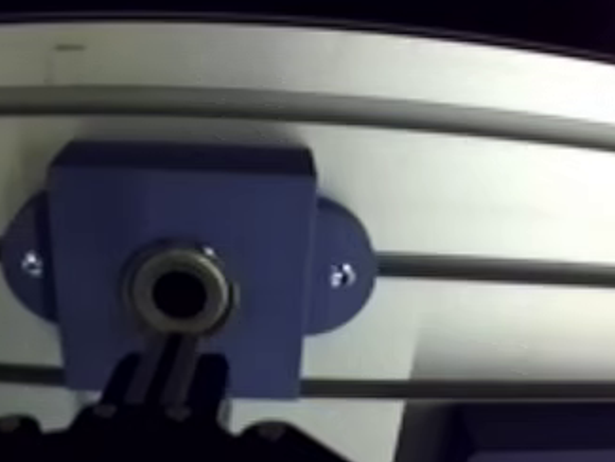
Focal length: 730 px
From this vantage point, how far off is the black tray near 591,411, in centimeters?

25.6 centimeters or so.

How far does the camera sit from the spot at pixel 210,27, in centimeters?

The spot at pixel 210,27 sits about 20.2 centimeters away.

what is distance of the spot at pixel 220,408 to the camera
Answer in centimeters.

Roughly 14.8 centimeters.

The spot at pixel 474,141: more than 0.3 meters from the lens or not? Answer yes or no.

no

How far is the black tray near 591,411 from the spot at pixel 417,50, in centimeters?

About 15.1 centimeters apart.

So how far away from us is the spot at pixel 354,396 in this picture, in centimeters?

Roughly 25.8 centimeters from the viewpoint.

